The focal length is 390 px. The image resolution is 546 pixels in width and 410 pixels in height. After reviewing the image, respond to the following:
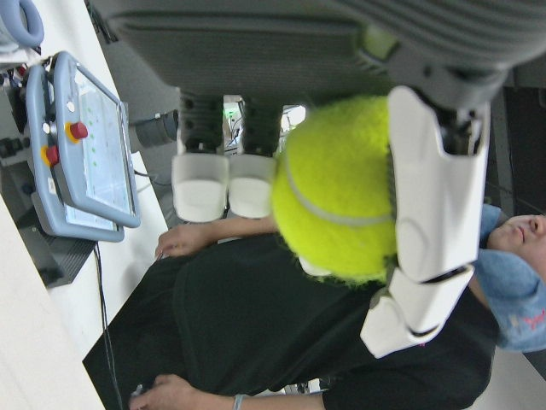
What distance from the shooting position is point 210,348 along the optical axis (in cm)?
92.9

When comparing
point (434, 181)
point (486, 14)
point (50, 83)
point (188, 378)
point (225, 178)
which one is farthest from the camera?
point (188, 378)

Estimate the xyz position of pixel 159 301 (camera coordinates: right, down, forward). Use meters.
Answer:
(-0.292, 0.250, 1.008)

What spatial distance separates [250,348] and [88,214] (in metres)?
0.465

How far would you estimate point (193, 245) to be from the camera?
1078 mm

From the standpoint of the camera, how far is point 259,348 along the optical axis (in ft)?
2.997

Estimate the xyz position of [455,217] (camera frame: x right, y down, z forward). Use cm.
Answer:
(3.7, 0.3, 8.1)

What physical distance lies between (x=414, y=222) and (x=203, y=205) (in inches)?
3.23

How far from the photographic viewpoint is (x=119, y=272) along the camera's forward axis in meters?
0.999

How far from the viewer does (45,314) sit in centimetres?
56.0

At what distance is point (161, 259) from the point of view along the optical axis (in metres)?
1.109

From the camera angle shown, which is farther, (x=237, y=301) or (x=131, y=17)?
(x=237, y=301)

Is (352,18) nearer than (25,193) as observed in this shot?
Yes

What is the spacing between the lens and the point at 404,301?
0.101 meters

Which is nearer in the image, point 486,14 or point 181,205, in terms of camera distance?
point 486,14

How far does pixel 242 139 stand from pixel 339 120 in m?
0.048

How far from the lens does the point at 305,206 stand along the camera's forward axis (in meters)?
0.111

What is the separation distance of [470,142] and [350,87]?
36 millimetres

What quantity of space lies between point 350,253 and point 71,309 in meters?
0.818

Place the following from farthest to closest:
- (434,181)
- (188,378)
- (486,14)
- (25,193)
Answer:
(188,378)
(25,193)
(434,181)
(486,14)

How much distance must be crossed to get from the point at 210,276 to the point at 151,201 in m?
0.470

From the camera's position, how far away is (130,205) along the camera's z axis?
34.90 inches

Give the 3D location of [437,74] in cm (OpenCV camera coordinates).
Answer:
(2.8, -2.2, 6.9)
